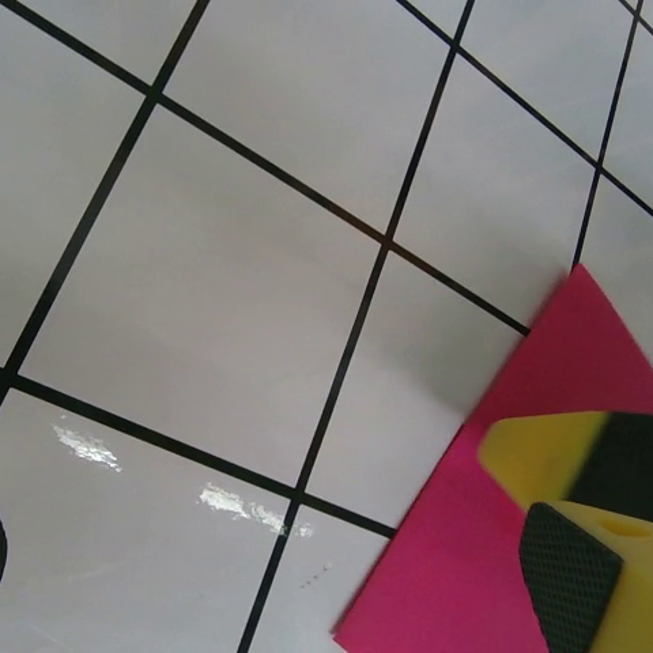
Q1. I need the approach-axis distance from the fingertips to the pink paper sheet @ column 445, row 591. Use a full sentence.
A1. Ignoring sideways offset, the pink paper sheet @ column 445, row 591 is ahead of the fingertips along the tool axis by 6.9 cm.

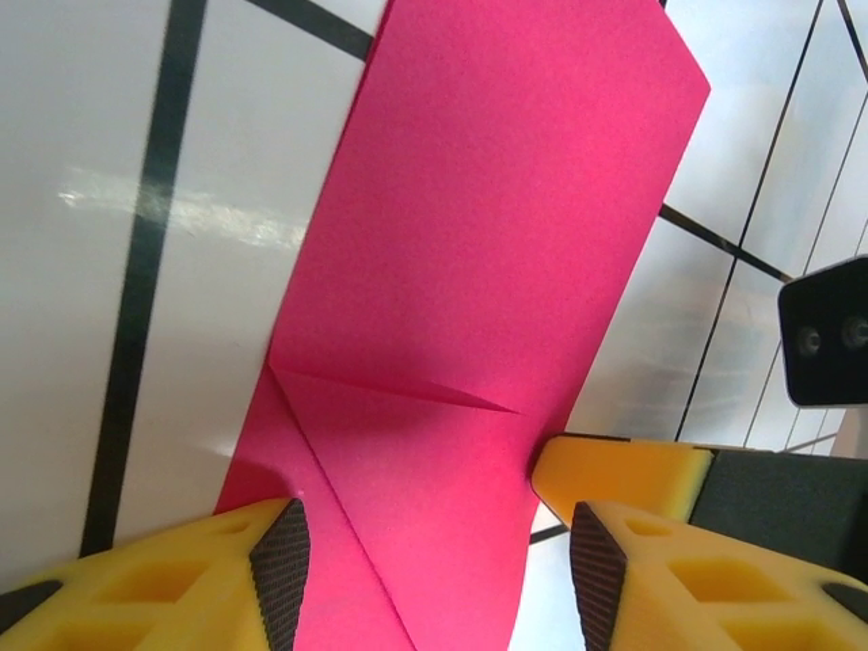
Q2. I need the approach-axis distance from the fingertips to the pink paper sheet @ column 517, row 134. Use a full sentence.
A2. Ignoring sideways offset, the pink paper sheet @ column 517, row 134 is ahead of the fingertips along the tool axis by 4.3 cm.

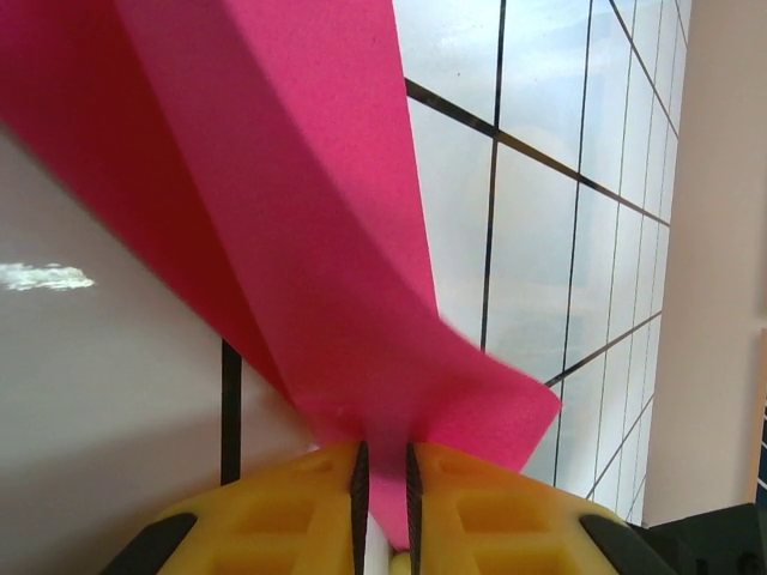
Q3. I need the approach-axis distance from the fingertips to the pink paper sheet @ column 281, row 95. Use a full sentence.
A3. Ignoring sideways offset, the pink paper sheet @ column 281, row 95 is ahead of the fingertips along the tool axis by 1.5 cm.

